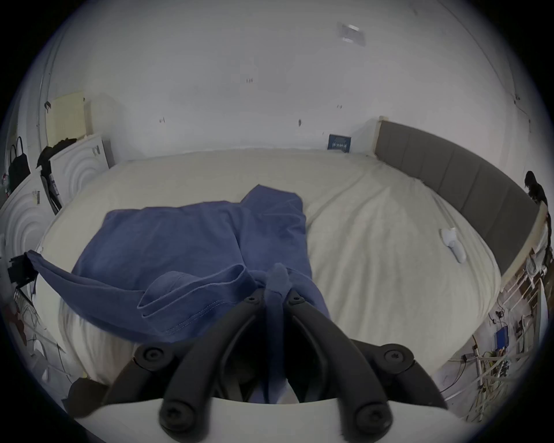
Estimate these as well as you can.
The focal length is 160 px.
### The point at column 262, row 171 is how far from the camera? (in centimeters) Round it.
61 cm, roughly.

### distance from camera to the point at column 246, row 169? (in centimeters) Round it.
I'd estimate 62 cm.

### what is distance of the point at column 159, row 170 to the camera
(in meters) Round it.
About 0.64 m from the camera.

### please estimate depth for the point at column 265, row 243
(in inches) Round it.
The depth is 12 in.

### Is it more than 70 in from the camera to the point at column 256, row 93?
No

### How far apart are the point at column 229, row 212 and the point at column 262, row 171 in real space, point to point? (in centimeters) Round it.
They're about 31 cm apart.

